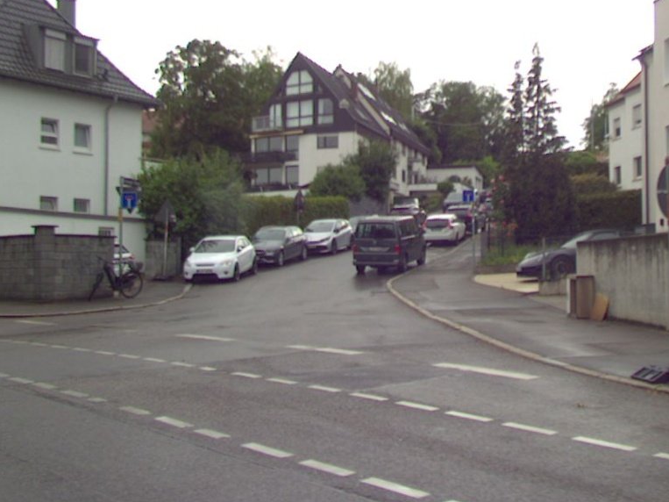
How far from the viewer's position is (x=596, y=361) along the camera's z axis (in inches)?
415

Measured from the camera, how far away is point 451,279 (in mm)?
30396

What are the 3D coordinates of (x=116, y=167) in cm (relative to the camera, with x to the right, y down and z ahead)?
(-879, -331, 3607)

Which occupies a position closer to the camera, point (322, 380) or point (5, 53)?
point (322, 380)

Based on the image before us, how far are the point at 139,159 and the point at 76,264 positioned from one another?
14060 mm

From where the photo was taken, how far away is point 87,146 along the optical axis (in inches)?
1387

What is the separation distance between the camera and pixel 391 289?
27.9 m

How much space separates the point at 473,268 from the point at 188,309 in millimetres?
11807

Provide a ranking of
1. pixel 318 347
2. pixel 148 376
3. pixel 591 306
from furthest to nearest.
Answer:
1. pixel 591 306
2. pixel 318 347
3. pixel 148 376

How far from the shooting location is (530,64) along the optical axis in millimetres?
35681

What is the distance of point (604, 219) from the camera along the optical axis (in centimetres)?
3669

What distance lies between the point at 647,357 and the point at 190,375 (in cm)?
555

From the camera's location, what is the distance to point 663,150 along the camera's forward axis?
30.9 metres

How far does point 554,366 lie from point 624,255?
567 centimetres

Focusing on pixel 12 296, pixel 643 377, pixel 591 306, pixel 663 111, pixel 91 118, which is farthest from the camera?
pixel 91 118

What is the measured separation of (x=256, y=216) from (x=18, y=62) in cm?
1142

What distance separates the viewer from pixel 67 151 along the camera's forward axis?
3438cm

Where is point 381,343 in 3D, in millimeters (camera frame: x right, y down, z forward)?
(738, 1362, 13260)

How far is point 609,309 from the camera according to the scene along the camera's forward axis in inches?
627

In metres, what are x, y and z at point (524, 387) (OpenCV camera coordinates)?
(1.99, 1.38, 9.01)

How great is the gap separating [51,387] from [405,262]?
23103mm

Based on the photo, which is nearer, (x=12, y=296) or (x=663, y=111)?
(x=12, y=296)
